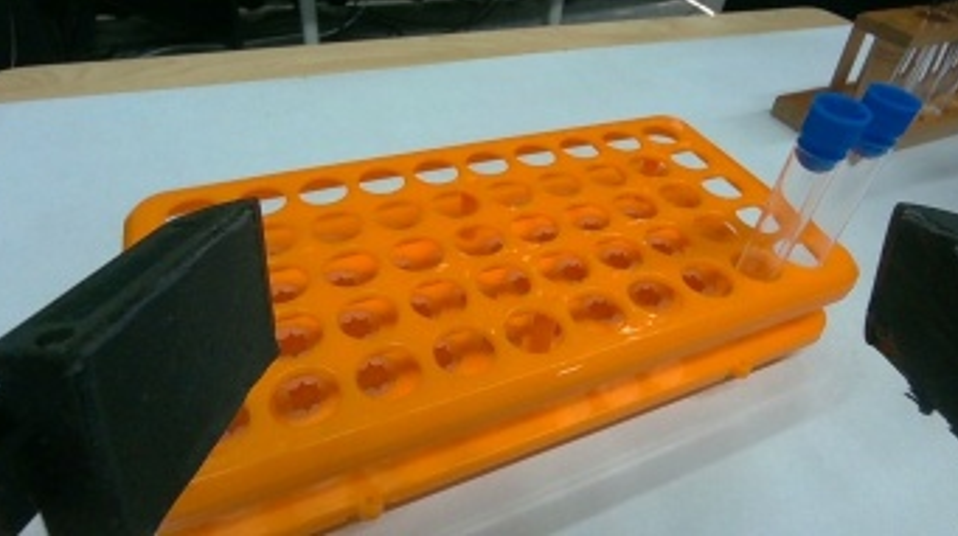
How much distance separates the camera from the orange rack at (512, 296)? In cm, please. Around 20.1 cm.
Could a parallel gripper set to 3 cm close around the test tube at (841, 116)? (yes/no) Yes.
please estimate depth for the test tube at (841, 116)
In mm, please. Its depth is about 174 mm.
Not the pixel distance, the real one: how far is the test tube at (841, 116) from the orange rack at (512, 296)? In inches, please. Looks like 4.4 in.
